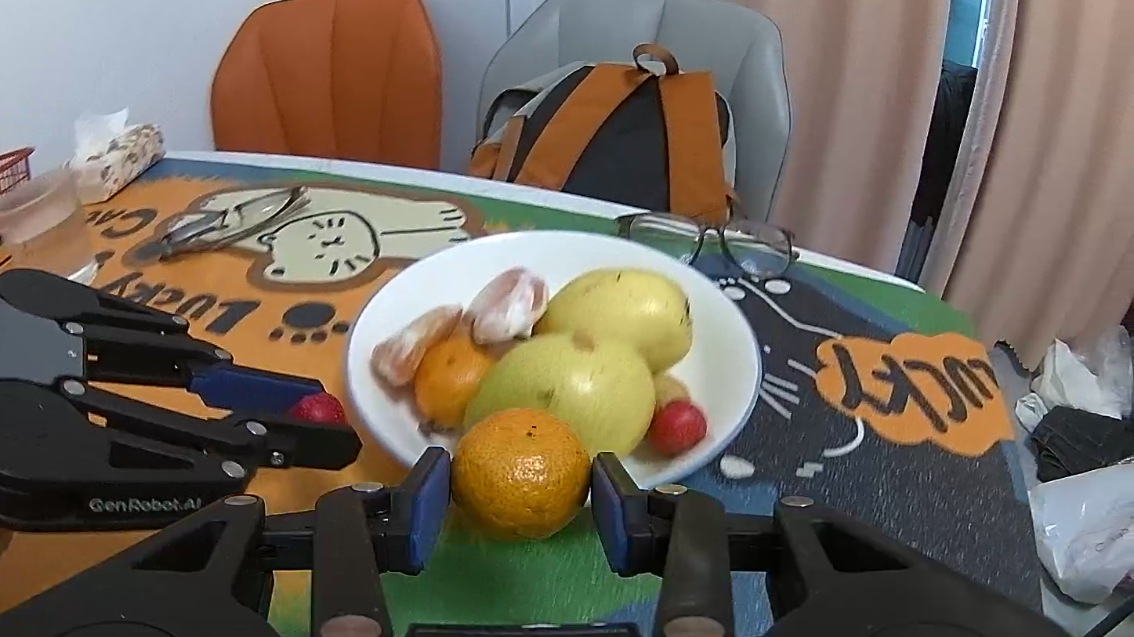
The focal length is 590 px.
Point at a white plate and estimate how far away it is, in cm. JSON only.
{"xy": [718, 368], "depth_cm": 27.9}
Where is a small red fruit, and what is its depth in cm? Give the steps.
Position in the image: (679, 425)
Edge pixels: (651, 444), (701, 410)
Size in pixels = √((701 - 651)² + (444 - 410)²) = 60 px
Real size ≈ 2.6 cm
Distance = focal length · real size / size in pixels = 590 · 2.6 / 60 = 25.6 cm
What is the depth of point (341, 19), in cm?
101.1
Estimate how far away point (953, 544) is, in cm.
21.3
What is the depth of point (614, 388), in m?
0.226
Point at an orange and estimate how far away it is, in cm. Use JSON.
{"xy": [522, 468], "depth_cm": 13.8}
